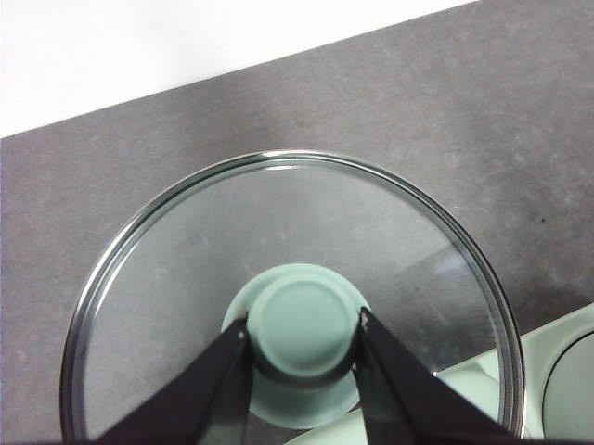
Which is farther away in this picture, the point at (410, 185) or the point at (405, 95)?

The farther one is the point at (405, 95).

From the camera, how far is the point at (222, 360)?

Close to 9.1 cm.

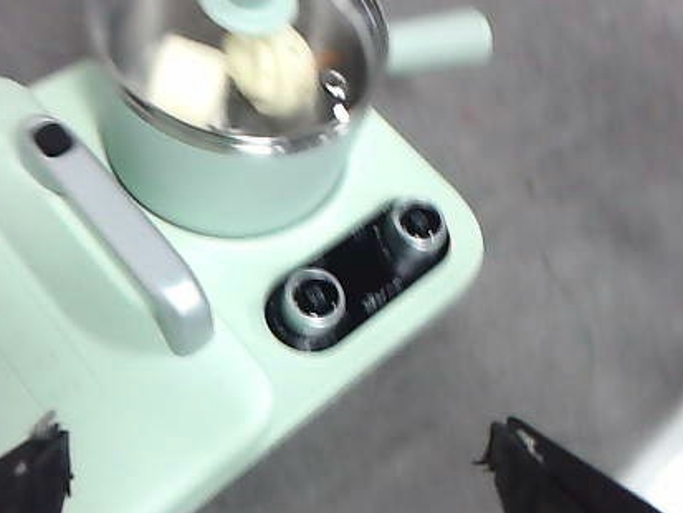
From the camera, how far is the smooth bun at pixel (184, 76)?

Close to 39.1 cm.

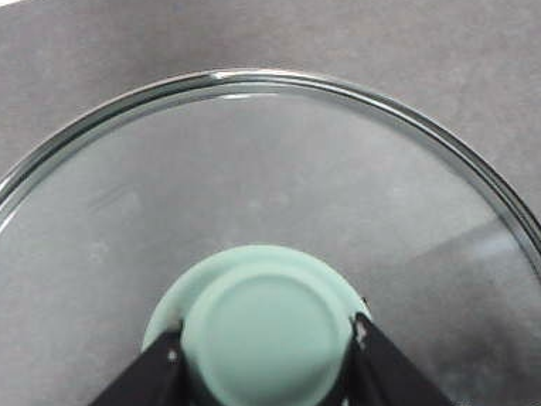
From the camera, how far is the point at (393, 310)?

Close to 37.1 cm.

